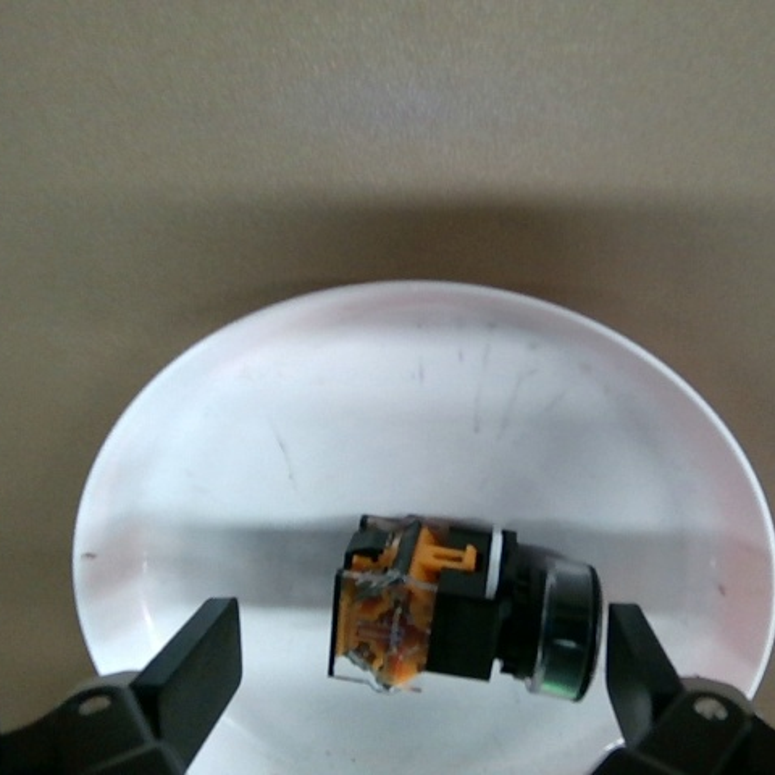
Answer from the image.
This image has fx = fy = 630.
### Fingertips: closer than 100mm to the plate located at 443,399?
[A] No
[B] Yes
[B]

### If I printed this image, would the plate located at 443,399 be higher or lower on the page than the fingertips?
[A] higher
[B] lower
[A]

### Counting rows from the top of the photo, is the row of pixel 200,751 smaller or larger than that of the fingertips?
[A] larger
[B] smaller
[A]

